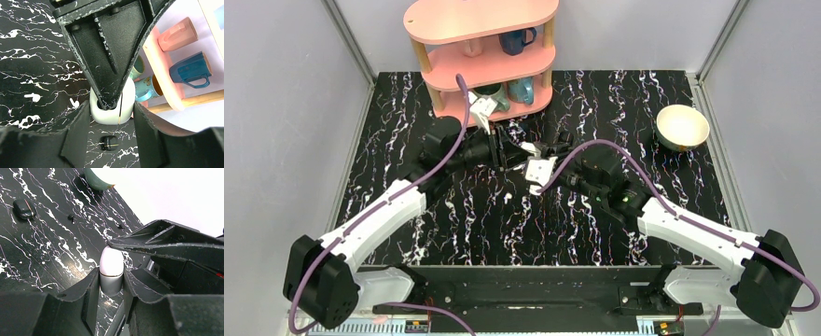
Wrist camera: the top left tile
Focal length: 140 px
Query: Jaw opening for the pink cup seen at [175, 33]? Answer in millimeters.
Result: 77 mm
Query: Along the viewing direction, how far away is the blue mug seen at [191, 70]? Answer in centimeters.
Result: 42 cm
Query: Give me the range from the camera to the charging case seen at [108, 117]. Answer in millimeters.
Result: 133 mm
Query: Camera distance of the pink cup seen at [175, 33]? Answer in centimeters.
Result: 42 cm
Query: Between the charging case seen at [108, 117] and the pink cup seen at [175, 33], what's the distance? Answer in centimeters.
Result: 40 cm
